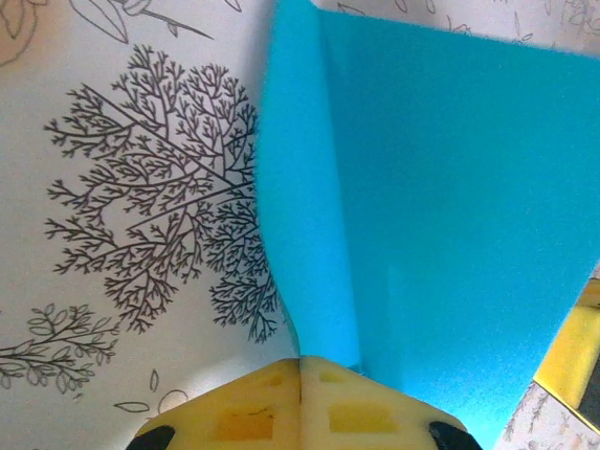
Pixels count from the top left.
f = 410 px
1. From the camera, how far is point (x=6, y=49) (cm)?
6.8 centimetres
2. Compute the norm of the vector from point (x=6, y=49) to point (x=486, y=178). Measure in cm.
10.4 centimetres
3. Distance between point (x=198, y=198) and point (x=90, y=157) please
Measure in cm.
2.4 centimetres
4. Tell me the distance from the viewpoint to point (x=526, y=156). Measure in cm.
9.8 centimetres
